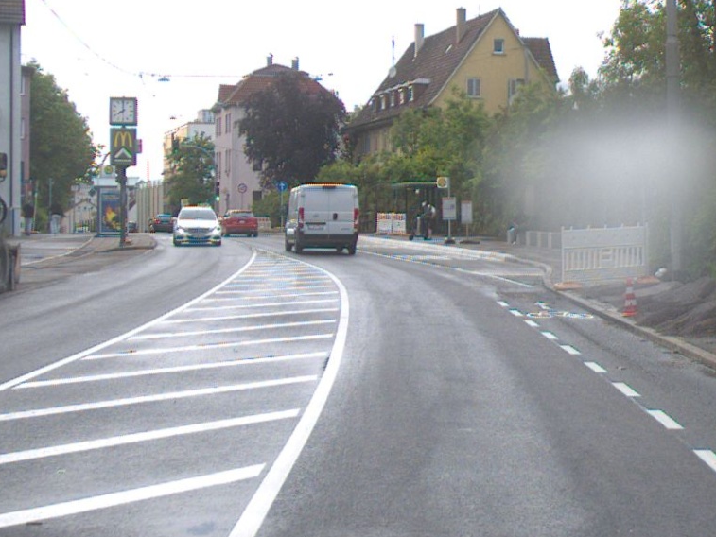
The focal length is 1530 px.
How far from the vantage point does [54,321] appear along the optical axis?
21.2 m

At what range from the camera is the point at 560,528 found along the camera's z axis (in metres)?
7.37

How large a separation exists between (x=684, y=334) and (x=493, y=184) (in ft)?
185

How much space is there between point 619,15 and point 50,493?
37997 mm

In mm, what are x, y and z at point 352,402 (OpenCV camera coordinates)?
(-35, 1012, 12248)

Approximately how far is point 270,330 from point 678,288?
7601 millimetres

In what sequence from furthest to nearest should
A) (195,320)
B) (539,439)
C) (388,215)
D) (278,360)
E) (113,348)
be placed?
(388,215) → (195,320) → (113,348) → (278,360) → (539,439)

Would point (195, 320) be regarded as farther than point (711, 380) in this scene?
Yes

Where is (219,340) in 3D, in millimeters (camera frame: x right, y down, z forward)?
(-1586, 800, 18102)

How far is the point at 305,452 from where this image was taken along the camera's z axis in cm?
971

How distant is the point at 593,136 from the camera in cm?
5381

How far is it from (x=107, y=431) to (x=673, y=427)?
3.92 meters

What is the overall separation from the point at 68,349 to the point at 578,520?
34.2 ft

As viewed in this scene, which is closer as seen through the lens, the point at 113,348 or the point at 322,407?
the point at 322,407

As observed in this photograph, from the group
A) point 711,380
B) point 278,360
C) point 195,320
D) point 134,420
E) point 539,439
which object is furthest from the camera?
point 195,320

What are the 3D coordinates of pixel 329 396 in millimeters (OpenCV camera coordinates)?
(-225, 995, 12601)

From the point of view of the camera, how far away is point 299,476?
8982mm

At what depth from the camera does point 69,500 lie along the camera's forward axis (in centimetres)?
834

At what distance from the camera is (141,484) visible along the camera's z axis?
867cm

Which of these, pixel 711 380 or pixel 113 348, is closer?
pixel 711 380

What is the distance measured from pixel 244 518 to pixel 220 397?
16.8 ft

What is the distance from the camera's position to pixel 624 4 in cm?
4447

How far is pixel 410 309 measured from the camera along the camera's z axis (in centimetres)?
2357
